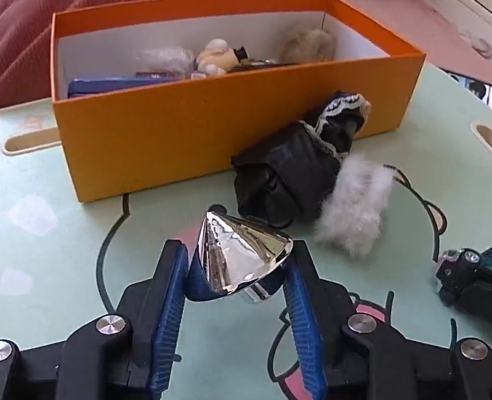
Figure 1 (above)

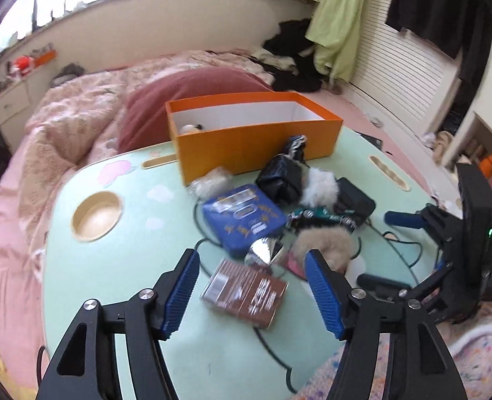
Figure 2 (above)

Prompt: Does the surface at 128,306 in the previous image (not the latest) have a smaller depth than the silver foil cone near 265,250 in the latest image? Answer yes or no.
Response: yes

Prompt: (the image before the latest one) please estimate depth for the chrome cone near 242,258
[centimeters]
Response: 10.4

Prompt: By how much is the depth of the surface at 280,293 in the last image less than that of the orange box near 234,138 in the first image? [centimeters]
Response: 6.4

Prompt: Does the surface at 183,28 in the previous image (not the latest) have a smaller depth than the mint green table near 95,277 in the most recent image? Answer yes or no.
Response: no

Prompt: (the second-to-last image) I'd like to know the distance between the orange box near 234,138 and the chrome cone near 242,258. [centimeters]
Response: 11.1

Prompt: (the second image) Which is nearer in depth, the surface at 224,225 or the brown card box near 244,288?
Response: brown card box near 244,288

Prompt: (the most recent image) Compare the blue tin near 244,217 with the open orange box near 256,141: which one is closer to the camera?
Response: blue tin

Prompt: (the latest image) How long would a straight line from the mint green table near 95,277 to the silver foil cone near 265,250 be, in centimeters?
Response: 16.5

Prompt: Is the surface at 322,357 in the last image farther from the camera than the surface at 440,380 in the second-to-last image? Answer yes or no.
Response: yes

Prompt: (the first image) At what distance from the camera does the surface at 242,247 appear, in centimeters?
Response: 10.6

